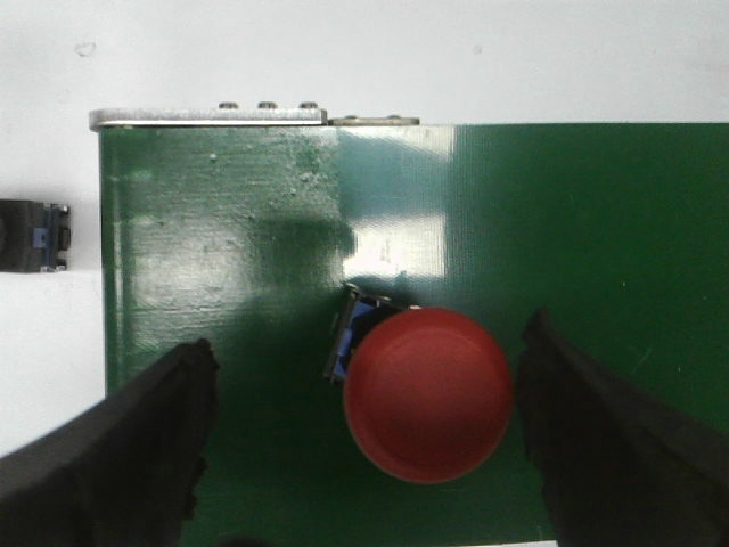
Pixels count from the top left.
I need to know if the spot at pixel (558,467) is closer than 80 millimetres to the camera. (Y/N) N.
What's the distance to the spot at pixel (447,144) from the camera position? 200 millimetres.
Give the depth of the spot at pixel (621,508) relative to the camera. 87 millimetres.
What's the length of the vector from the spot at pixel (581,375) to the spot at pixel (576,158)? 123 millimetres.
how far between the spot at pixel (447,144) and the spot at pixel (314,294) 71 millimetres.
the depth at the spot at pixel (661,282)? 208 millimetres.
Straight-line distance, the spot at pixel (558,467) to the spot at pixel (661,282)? 127 millimetres.
